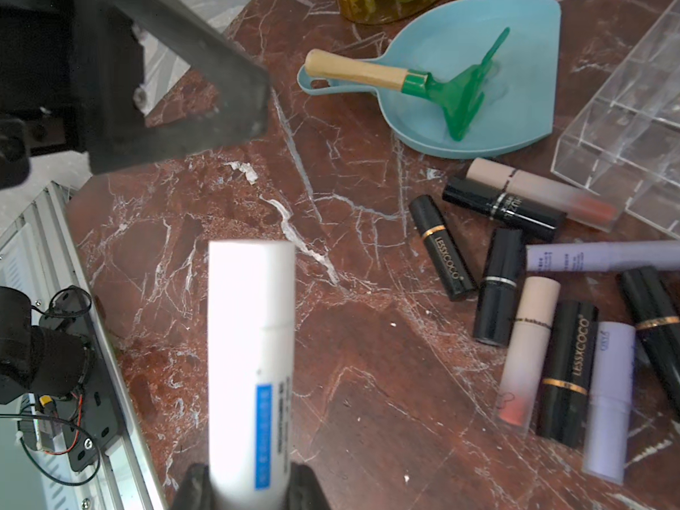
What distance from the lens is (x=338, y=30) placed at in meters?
0.445

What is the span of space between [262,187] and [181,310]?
148 mm

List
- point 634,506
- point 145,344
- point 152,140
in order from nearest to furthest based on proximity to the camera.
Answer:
point 152,140, point 634,506, point 145,344

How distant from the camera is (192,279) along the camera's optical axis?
38.0 centimetres

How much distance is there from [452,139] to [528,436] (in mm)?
211

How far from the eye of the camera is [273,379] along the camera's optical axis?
0.078 m

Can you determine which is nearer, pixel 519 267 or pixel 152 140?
pixel 152 140

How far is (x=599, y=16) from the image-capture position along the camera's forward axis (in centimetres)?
36.0

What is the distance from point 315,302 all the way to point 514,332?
5.58 inches

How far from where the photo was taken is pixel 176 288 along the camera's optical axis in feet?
1.253

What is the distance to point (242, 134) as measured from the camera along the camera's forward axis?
0.103 meters

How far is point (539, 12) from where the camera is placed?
1.204ft

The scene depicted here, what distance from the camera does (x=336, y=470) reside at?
0.284 m

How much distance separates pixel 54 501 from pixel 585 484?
1.446 ft

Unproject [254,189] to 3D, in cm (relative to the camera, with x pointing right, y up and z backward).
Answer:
(-9.2, 6.5, -39.9)

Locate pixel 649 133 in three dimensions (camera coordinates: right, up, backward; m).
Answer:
(0.192, 0.073, -0.306)

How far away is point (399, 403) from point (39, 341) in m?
0.332

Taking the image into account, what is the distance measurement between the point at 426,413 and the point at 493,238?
12.4 centimetres

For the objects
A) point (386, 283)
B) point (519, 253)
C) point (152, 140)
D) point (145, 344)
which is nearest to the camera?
point (152, 140)

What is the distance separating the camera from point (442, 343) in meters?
0.300

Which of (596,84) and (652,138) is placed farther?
(596,84)

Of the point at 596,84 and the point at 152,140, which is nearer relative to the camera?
the point at 152,140

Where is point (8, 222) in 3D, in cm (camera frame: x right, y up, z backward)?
(-54.2, 5.0, -52.1)
